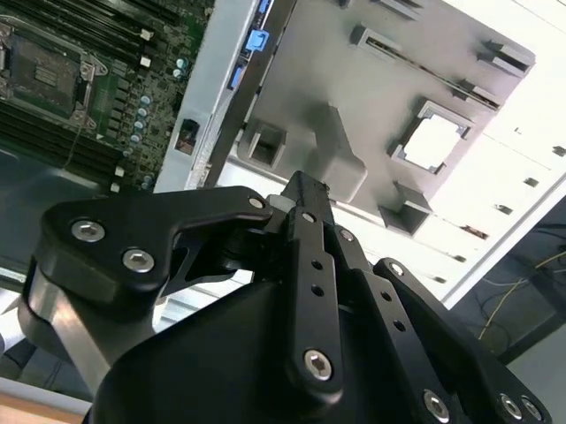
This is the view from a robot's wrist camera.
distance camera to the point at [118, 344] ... 6.5cm.
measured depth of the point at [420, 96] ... 33.1cm.
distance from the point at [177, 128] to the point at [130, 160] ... 19.8cm.
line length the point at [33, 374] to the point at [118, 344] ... 210.6cm.
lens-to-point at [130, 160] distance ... 35.9cm.
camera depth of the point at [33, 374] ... 165.2cm.
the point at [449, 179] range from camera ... 38.3cm.
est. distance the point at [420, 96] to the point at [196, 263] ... 30.3cm.
